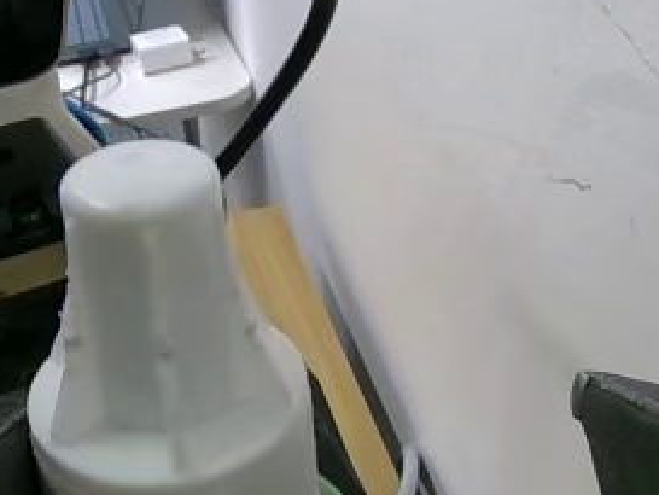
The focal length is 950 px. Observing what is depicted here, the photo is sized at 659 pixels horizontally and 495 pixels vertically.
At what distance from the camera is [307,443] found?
0.094 m

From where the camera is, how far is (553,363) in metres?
0.275

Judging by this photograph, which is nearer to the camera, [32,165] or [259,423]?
[259,423]

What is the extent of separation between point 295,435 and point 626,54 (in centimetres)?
15.3

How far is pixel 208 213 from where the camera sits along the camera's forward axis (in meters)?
0.082

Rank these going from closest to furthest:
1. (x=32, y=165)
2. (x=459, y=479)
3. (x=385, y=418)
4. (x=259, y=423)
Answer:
1. (x=259, y=423)
2. (x=32, y=165)
3. (x=459, y=479)
4. (x=385, y=418)

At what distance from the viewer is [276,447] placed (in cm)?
8.9

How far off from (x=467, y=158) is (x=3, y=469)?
25.4cm

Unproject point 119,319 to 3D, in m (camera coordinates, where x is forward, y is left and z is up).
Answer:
(0.082, 0.019, -0.006)

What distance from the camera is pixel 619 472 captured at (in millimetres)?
104

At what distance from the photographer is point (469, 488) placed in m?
0.374

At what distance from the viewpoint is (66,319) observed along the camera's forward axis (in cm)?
8.7

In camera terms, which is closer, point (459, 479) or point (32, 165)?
point (32, 165)

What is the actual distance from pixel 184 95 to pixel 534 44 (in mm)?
602

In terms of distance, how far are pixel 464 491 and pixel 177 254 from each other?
0.320m

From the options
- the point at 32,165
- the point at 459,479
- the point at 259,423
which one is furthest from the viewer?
the point at 459,479

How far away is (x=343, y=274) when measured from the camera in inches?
21.43

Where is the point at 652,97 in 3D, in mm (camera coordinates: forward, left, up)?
(206, -67, 31)

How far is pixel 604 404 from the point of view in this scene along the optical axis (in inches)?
4.26

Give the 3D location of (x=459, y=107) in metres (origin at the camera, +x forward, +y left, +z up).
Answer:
(0.318, -0.042, 0.045)

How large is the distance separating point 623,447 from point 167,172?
0.057m

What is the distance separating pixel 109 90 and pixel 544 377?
63.6 centimetres
